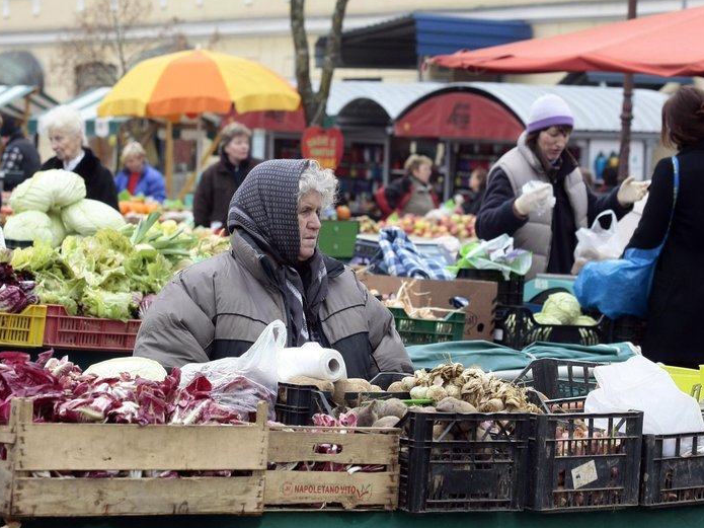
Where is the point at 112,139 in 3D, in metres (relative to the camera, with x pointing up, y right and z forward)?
(2.65, -5.08, 49.35)

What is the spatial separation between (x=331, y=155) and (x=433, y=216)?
1.83 metres

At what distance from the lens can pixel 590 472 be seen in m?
6.85

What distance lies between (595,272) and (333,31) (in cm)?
1463

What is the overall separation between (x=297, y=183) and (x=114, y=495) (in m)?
2.39

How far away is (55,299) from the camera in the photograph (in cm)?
1081

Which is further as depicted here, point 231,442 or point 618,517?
point 618,517

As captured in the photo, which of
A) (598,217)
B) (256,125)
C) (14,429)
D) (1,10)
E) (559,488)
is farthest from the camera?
(1,10)

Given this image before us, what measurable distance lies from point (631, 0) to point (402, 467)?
1827cm

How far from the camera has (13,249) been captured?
12.6 meters

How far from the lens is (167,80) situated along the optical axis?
2349 cm

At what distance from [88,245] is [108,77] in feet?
147

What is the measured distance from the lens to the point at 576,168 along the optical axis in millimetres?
13396

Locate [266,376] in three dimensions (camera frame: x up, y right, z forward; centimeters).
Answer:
(-34, -26, 705)

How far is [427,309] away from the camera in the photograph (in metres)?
12.0

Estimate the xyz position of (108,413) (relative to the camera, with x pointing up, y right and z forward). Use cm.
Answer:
(-38, -61, 587)

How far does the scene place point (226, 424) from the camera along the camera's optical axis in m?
6.11

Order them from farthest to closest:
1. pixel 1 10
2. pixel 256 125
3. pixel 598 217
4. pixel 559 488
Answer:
pixel 1 10 → pixel 256 125 → pixel 598 217 → pixel 559 488

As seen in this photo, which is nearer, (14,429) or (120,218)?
(14,429)

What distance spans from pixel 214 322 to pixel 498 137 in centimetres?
2458

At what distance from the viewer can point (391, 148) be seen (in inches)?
1564

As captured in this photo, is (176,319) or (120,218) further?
(120,218)

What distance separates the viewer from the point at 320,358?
7.10 m
